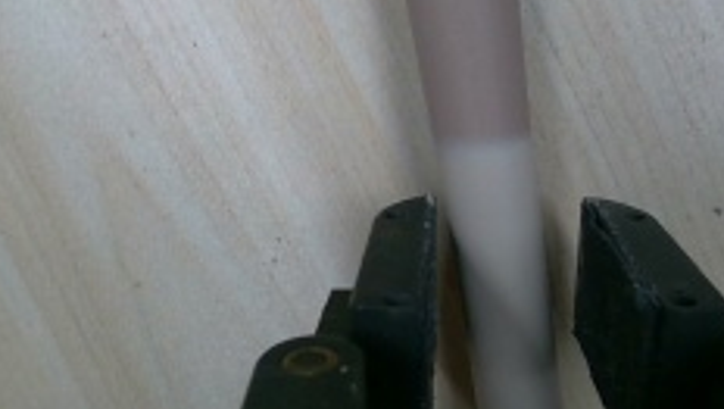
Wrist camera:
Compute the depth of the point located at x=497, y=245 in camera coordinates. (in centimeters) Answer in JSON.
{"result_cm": 8.6}
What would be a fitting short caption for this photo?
Gripper jaws around a two-toned rod
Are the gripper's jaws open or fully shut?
Open
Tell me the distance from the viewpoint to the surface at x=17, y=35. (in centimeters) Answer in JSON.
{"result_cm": 11.9}
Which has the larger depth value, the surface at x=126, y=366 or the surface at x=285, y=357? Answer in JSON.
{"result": "surface at x=126, y=366"}
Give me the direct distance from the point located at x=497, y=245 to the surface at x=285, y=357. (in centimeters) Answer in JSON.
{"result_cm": 3.1}
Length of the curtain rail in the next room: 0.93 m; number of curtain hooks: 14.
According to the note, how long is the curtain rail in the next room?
The curtain rail is 0.93 m long.
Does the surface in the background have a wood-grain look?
Yes, it does.
